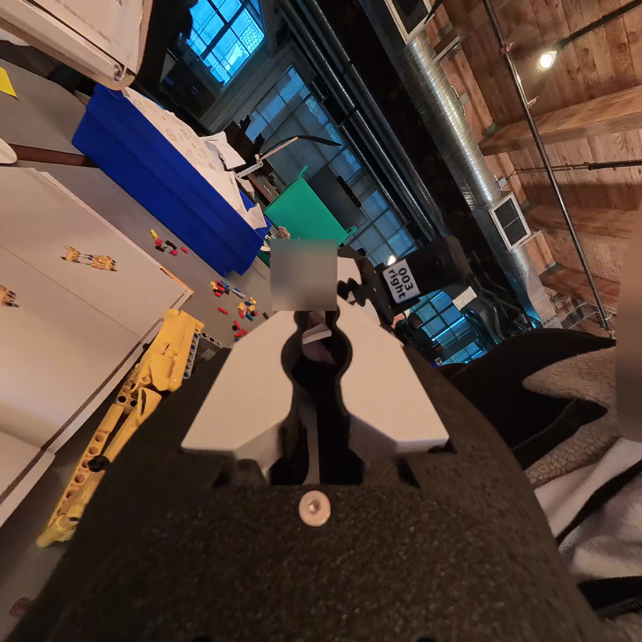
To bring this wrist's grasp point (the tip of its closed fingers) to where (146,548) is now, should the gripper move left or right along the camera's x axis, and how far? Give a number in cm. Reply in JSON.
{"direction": "left", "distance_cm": 2.9}

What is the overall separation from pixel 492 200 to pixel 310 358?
13.574 ft

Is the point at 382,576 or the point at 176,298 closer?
the point at 382,576

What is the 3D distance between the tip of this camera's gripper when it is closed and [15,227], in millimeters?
263

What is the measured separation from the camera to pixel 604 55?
219.0cm

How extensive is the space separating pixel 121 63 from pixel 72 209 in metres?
0.150

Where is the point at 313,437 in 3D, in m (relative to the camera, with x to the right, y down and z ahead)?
(-0.010, 0.158, 0.367)

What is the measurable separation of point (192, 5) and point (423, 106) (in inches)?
100.44

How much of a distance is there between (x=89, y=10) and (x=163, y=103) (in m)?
4.962

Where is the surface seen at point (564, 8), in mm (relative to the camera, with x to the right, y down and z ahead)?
(1979, -2533, 2185)

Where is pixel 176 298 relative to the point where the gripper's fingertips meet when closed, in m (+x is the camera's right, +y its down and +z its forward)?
(-0.175, -0.013, 0.173)

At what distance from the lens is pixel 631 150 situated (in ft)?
8.153

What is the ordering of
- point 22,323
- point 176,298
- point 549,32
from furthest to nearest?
point 549,32 → point 176,298 → point 22,323

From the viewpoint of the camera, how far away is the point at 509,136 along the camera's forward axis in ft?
10.413

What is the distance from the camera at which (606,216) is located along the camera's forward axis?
3047mm

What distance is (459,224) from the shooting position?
16.398 feet

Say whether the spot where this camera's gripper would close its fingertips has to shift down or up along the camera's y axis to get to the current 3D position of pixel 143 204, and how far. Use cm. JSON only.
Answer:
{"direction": "up", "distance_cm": 16.3}

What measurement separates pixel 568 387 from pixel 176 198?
1.836 feet

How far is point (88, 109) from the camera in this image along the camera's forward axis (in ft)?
1.153

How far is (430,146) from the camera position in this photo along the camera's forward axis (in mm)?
4634

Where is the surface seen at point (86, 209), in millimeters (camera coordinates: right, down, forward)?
(-265, -126, 304)

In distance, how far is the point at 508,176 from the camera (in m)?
3.870

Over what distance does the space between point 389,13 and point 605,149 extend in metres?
2.482

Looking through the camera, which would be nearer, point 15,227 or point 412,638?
point 412,638

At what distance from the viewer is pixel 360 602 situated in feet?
0.130

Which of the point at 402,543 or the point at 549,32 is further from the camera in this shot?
the point at 549,32

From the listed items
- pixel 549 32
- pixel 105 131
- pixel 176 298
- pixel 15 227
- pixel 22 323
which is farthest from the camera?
pixel 549 32
